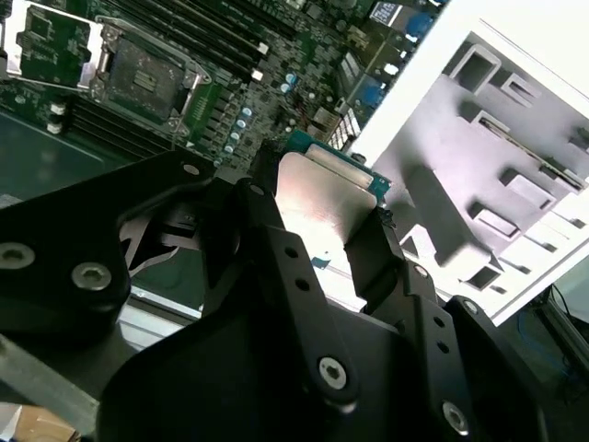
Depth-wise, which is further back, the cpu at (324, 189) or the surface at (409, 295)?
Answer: The cpu at (324, 189)
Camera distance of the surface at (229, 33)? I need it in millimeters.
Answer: 301 mm
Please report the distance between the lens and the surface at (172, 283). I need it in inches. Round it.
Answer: 11 in
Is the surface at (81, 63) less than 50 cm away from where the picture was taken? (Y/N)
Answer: Y
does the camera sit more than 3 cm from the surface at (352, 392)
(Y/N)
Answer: Y
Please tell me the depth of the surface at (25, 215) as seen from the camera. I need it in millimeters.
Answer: 67 mm
